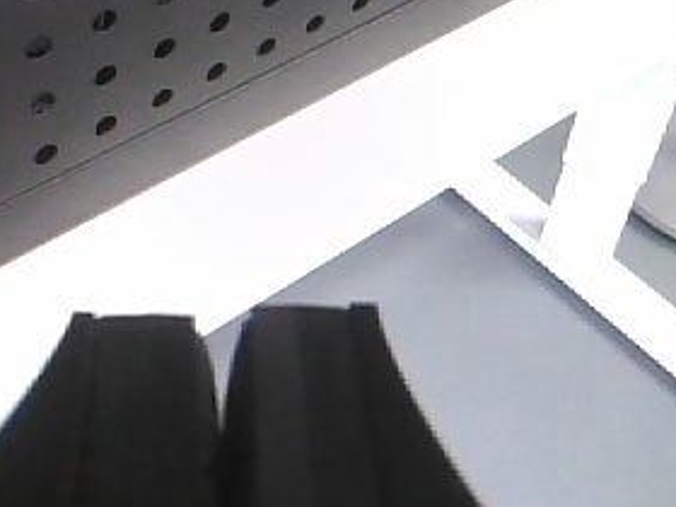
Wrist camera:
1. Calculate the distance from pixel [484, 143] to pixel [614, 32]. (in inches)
2.6 in.
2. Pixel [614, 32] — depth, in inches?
14.8 in.
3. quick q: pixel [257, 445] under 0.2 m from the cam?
Yes.
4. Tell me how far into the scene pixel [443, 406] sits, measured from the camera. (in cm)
130.7 cm.
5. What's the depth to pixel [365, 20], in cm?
31.2 cm.
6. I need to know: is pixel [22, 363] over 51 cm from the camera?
No.
